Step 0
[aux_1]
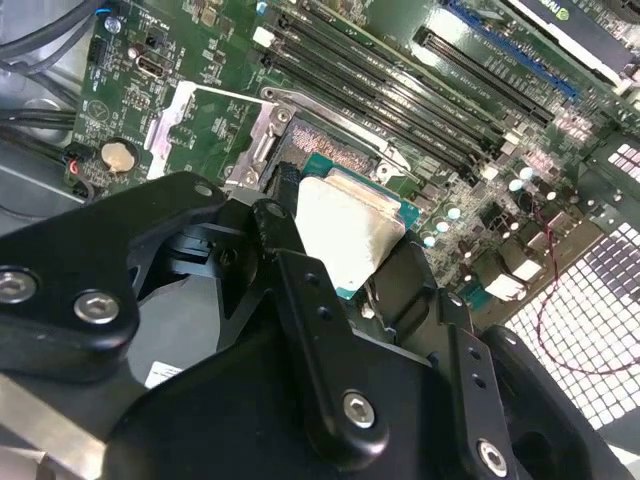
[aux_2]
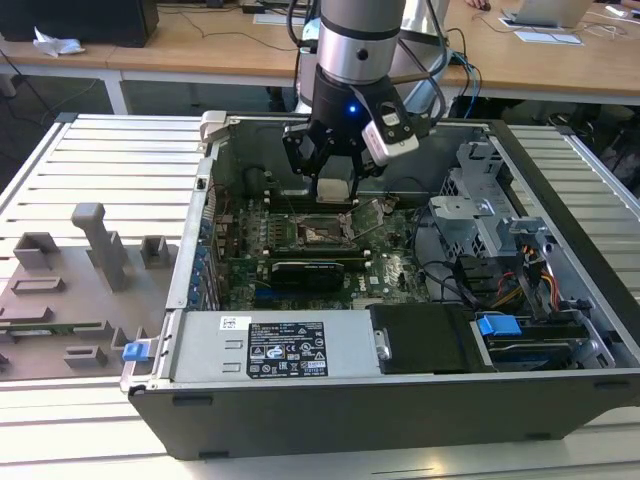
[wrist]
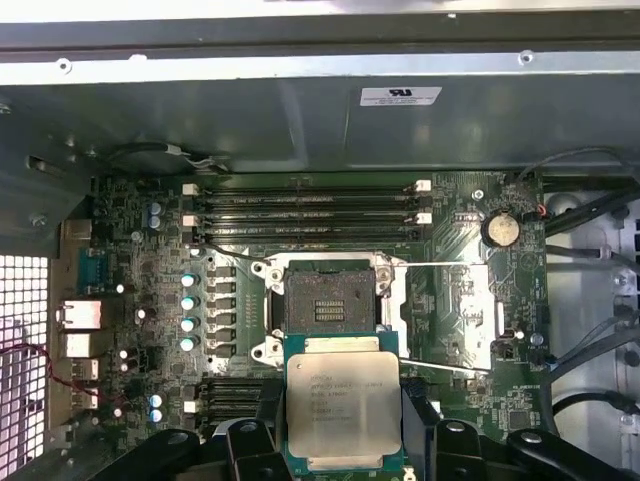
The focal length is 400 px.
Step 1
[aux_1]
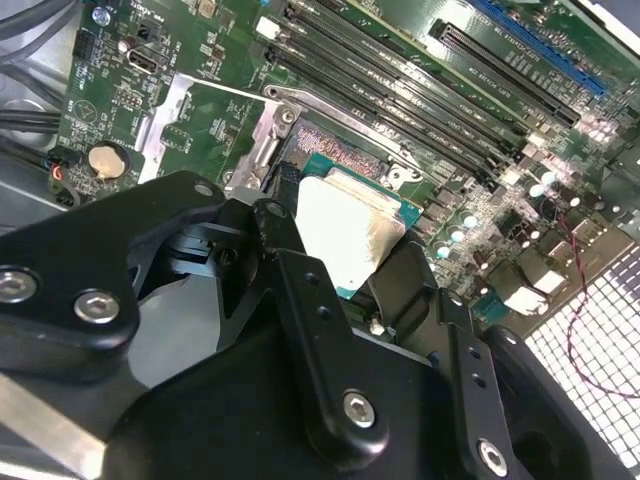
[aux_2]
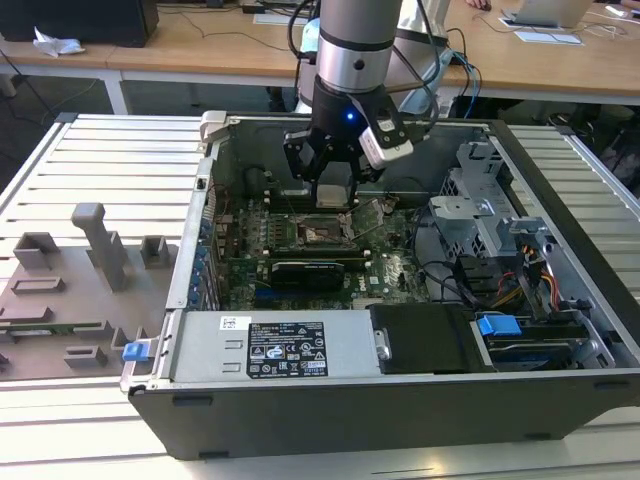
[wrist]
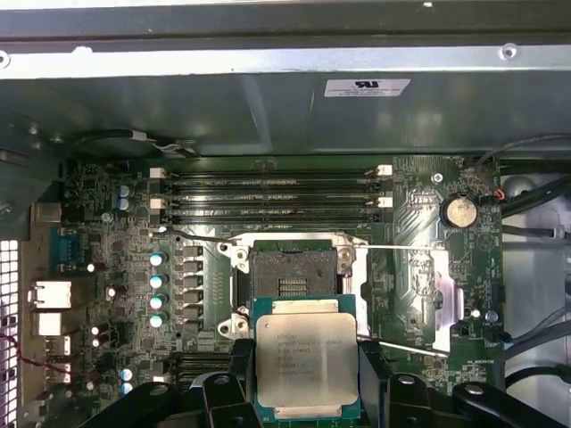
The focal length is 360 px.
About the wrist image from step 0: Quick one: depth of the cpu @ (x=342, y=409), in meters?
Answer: 0.149
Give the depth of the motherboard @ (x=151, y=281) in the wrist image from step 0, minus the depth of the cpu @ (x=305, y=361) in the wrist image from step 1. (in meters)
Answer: 0.114
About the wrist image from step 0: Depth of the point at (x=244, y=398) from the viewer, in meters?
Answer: 0.254
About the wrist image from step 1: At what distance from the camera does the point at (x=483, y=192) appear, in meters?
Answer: 0.241
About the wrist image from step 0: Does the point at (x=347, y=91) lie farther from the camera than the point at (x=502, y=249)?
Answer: no
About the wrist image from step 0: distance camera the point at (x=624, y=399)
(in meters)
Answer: 0.261
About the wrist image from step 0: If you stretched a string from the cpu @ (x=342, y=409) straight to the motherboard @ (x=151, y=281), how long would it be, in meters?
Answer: 0.170
